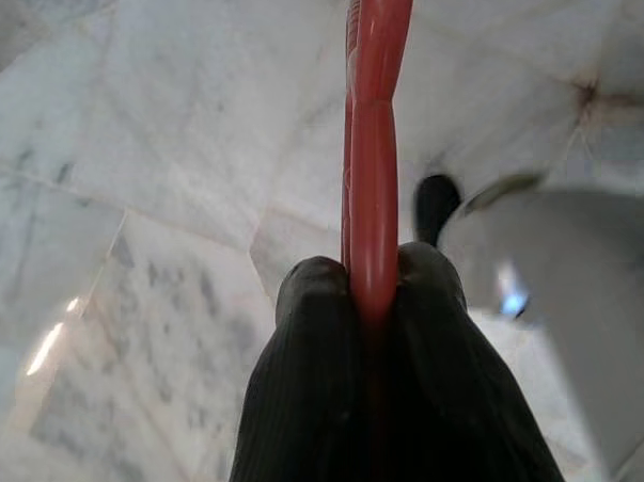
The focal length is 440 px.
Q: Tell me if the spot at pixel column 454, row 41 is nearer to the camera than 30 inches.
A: Yes
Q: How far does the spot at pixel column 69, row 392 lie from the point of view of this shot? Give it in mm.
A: Roughly 780 millimetres
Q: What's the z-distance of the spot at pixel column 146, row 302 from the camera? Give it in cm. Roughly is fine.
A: Roughly 71 centimetres
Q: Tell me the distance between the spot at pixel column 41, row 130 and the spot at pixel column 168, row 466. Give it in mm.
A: Roughly 608 millimetres
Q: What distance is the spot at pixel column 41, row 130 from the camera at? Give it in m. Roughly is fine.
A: Roughly 0.70 metres
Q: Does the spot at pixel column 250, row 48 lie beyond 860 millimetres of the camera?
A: No
